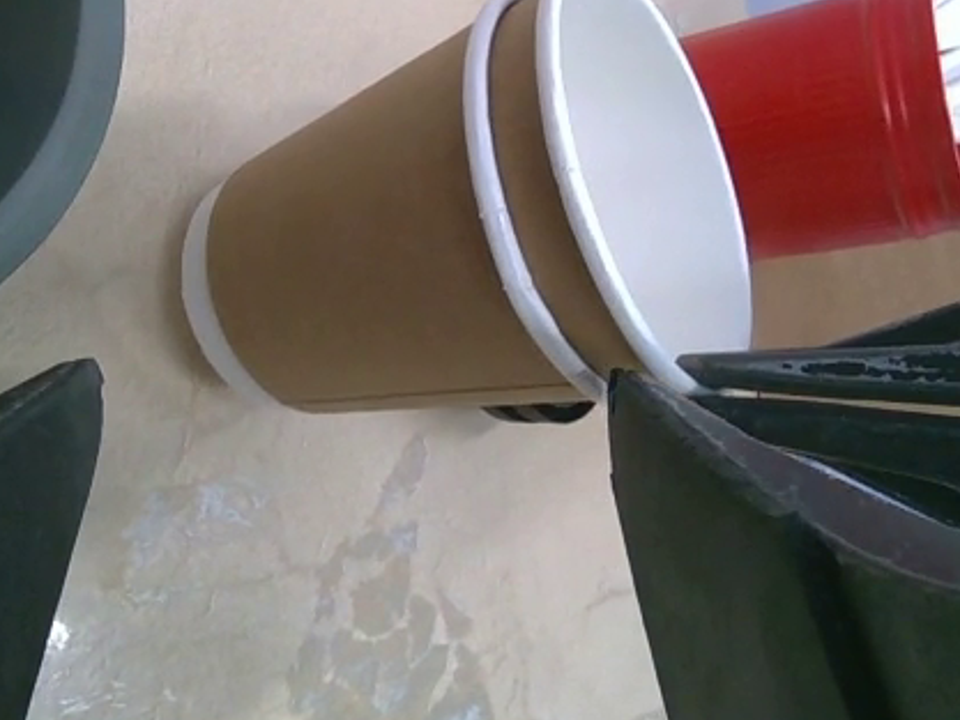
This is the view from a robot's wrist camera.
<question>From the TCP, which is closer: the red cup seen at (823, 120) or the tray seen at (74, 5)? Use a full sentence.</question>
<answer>The fingertips lie closer to one of the red cup seen at (823, 120) and the tray seen at (74, 5): the tray.</answer>
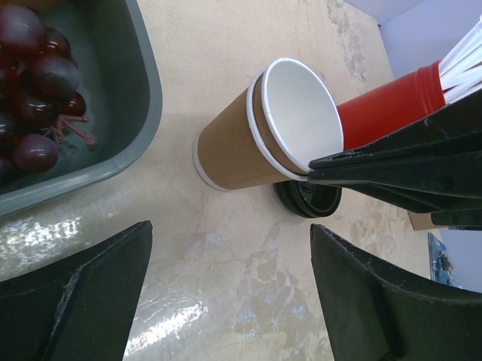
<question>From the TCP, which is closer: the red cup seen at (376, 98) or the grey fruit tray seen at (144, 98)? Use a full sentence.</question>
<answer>The fingertips lie closer to one of the red cup seen at (376, 98) and the grey fruit tray seen at (144, 98): the grey fruit tray.</answer>
